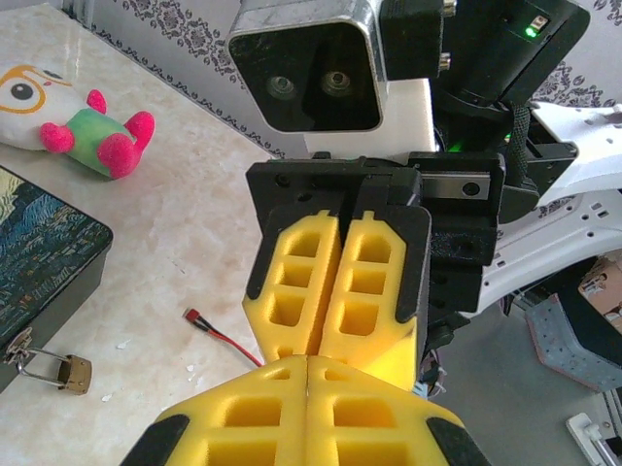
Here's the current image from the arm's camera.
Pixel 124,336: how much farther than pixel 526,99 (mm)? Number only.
191

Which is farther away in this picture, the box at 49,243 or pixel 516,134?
box at 49,243

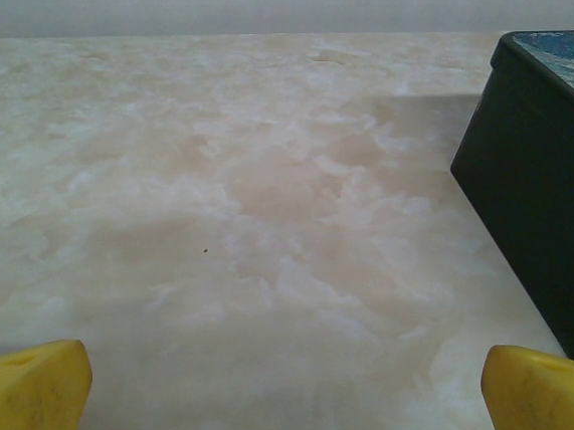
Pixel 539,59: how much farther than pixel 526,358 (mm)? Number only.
103

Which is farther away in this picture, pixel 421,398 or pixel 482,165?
pixel 482,165

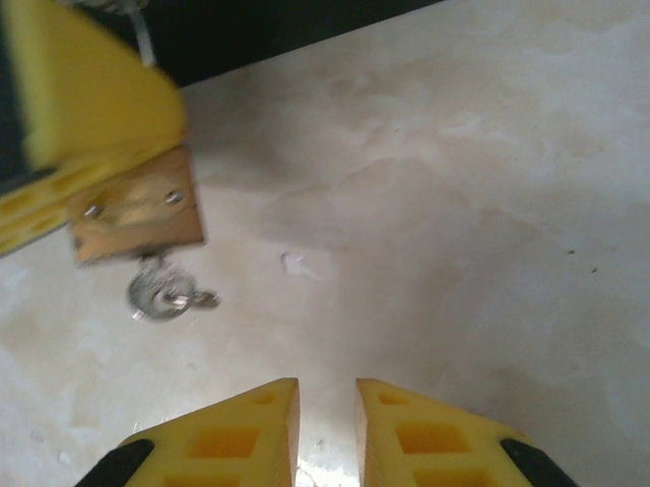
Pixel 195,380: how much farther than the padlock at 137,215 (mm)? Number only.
55

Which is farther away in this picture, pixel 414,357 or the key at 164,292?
pixel 414,357

